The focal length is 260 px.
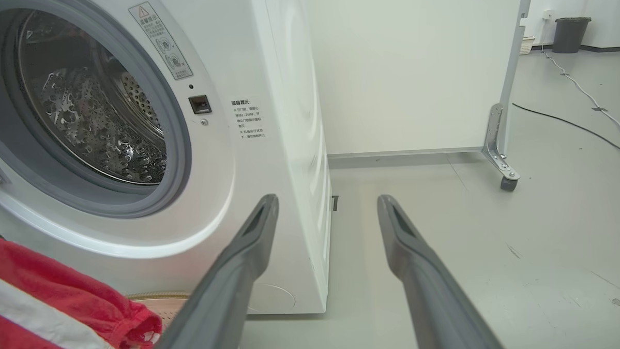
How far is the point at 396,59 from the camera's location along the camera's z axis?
2.409 feet

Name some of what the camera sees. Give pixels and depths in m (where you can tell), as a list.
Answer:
- dark bin [571, 33]: 2.095 m
- floor cable [578, 126]
- caster [509, 185]: 0.743 m

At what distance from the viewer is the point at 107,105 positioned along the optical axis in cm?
61.7

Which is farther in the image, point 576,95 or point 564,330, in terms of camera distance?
point 576,95

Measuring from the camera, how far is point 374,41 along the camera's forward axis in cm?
71.2

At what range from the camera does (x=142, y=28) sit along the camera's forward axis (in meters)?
0.25

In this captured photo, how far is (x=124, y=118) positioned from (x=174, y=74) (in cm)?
49.6

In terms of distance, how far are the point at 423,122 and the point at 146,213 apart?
0.80 m

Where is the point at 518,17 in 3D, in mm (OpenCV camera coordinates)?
(544, -411, 629)

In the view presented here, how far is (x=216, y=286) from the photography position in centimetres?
6.6

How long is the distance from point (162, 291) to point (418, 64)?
2.779 ft

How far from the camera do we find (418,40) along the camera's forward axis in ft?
2.29

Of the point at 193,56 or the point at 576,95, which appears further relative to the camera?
the point at 576,95

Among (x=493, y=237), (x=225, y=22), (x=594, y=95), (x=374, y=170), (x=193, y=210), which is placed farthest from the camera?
(x=594, y=95)

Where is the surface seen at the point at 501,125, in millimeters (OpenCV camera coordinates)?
(628, -162, 807)

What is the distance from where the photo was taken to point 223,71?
25.4 cm

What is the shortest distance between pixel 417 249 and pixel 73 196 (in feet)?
1.71

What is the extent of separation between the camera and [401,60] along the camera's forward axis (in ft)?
2.40
